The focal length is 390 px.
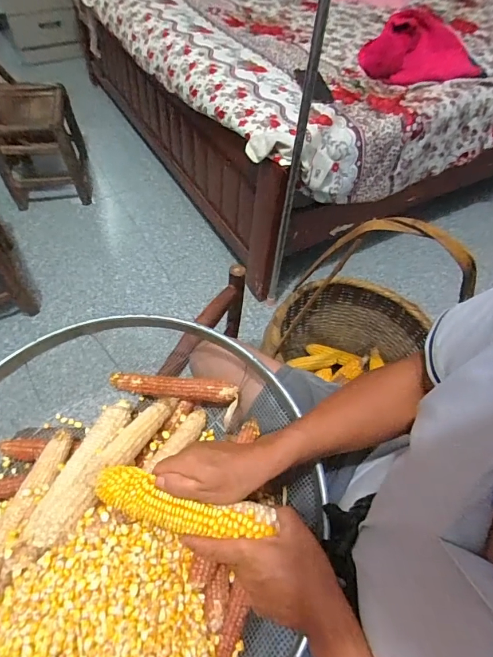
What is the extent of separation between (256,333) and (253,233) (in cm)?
29.4

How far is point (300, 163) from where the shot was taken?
0.896 meters

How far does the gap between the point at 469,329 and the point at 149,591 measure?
0.425 meters

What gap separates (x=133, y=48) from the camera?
1.253m

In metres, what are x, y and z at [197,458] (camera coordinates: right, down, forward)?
(-0.053, 0.141, 0.418)

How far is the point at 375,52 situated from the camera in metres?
1.135

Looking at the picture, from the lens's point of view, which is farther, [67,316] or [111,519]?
[67,316]

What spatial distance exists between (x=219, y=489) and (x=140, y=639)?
0.575 ft

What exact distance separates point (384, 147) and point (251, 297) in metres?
0.554

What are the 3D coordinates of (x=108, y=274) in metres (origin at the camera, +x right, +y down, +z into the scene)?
(-0.457, -0.177, 1.265)

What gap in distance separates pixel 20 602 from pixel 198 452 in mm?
245

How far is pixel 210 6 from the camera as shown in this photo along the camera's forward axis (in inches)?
52.62

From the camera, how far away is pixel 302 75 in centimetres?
107.1

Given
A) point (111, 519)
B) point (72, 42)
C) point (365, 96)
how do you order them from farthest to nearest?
point (72, 42) > point (365, 96) > point (111, 519)

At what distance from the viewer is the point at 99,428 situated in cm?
53.5

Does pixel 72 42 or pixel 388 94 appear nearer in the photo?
pixel 388 94

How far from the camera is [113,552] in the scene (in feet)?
1.432

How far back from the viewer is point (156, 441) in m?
0.551

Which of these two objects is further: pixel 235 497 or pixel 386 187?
pixel 386 187

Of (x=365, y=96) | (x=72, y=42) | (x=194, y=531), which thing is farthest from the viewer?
(x=72, y=42)

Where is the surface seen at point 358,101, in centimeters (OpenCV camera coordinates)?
(29.7, -60.3, 103.3)

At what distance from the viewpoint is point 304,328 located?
1.052 m

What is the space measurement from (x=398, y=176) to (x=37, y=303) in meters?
1.141
